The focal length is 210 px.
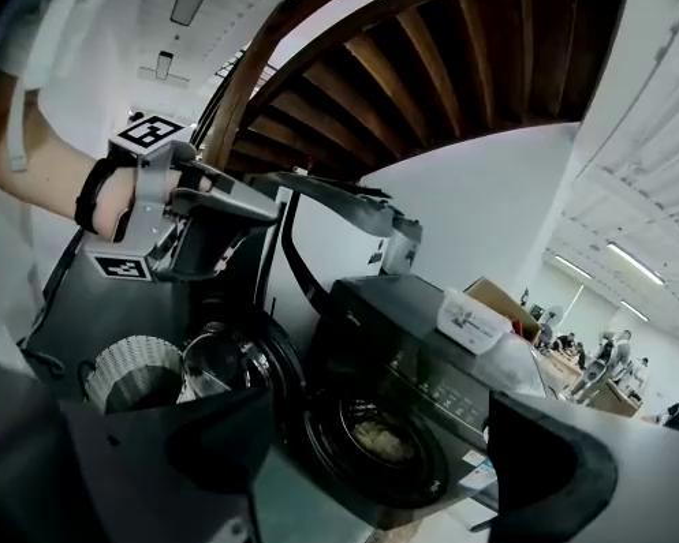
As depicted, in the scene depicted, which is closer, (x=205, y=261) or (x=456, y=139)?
(x=205, y=261)

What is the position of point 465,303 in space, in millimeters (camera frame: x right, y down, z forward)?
(270, 66, 388)

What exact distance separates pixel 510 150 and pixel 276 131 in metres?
1.84

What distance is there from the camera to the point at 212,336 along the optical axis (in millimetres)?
562

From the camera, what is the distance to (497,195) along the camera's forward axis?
1327 mm

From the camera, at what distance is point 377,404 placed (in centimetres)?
42.6

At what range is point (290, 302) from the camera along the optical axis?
2.733ft

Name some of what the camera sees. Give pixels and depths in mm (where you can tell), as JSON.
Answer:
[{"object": "machine", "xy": [399, 343], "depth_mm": 389}, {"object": "basket", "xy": [133, 359]}, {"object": "box", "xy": [473, 317], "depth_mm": 371}]

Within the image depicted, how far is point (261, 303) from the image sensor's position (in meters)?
0.90

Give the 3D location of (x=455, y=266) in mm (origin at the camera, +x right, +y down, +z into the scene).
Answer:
(978, -57, 1574)

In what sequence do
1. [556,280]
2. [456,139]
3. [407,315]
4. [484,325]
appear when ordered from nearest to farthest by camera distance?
1. [484,325]
2. [407,315]
3. [456,139]
4. [556,280]

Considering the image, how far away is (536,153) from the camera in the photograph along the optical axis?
1088 millimetres

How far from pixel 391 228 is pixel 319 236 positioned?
385 mm

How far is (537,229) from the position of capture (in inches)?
45.47

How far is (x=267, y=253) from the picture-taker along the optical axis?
853mm

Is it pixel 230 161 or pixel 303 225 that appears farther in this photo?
pixel 230 161

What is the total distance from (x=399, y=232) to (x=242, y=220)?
47.55 inches

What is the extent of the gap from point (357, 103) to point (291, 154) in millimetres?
822
